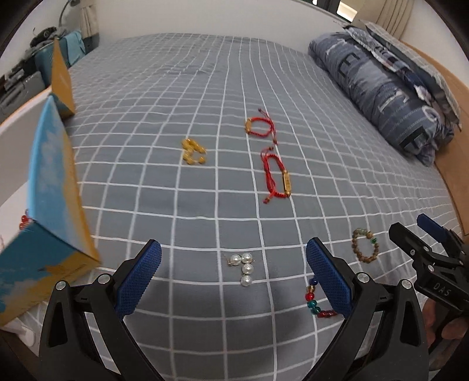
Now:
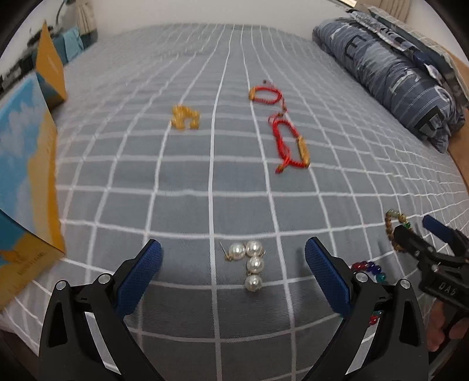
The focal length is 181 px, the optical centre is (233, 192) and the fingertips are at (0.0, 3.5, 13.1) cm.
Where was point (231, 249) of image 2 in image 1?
[231, 258]
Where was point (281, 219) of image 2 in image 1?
[266, 237]
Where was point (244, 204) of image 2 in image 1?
[240, 226]
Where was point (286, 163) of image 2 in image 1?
[272, 195]
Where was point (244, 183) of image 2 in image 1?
[240, 210]
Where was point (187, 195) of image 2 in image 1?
[199, 218]
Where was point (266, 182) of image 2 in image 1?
[256, 210]
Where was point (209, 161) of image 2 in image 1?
[214, 192]
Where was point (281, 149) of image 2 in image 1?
[269, 182]
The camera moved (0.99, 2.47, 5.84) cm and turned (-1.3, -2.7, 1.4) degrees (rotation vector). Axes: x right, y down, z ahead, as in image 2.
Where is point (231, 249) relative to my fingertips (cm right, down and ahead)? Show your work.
Match in image 1: (231, 258)
Lens distortion: too large to triangulate
Depth by eye ≈ 12.0 cm
Right of the camera = (x − centre x) × depth / focal length = (231 − 233) × 12.0 / 181 = -0.1 cm
Down from the camera = (y − centre y) × depth / focal length = (249 − 192) × 12.0 / 181 = 3.8 cm
Offset = (right, down, depth) − fingertips = (-0.1, 3.8, 12.0) − (0.0, 3.5, 13.1) = (-0.1, 0.3, -1.1) cm
If I closed now, would that point be between the fingertips? yes
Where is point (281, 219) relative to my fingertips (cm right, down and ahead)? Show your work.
Match in image 1: (266, 237)
Lens distortion: too large to triangulate
Depth by eye ≈ 14.0 cm
Right of the camera ≈ 3.9 cm
Down from the camera ≈ 2.2 cm
Offset = (right, down, depth) − fingertips = (3.9, 2.2, 14.0) − (0.0, 3.5, 13.1) = (3.9, -1.3, 0.9) cm
If I closed now, would that point be between the fingertips? maybe
